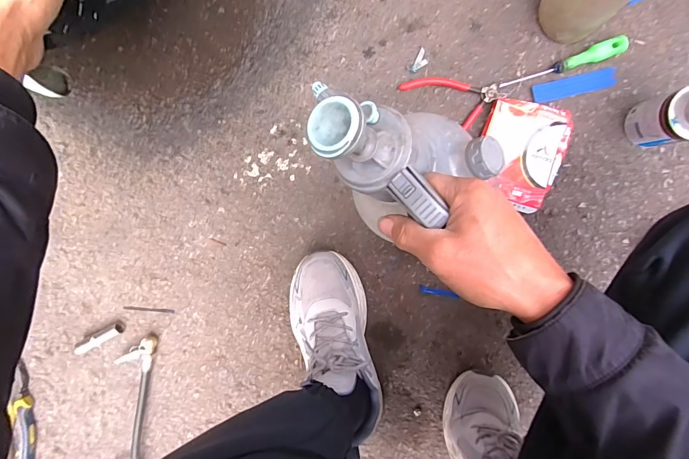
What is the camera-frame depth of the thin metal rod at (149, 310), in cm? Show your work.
Edges: (123, 307), (175, 311)
Actual span parallel to the image plane ≈ 8.7 cm
Span in pixels = sqrt((175 - 123)^2 + (311 - 307)^2) = 52 px
Focal length ≈ 370 px
Depth = focal length * actual span / span in pixels = 370 * 8.7 / 52 = 61.9 cm
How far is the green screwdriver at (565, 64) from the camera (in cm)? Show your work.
Edges: (498, 88), (628, 38)
Actual span parallel to the image plane ≈ 19.8 cm
Span in pixels = sqrt((628 - 498)^2 + (88 - 38)^2) = 139 px
Depth = focal length * actual span / span in pixels = 370 * 19.8 / 139 = 52.7 cm
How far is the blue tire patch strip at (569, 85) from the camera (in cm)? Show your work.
Edges: (532, 96), (615, 76)
Actual span parallel to the image plane ≈ 12.5 cm
Span in pixels = sqrt((615 - 532)^2 + (96 - 76)^2) = 85 px
Depth = focal length * actual span / span in pixels = 370 * 12.5 / 85 = 54.4 cm
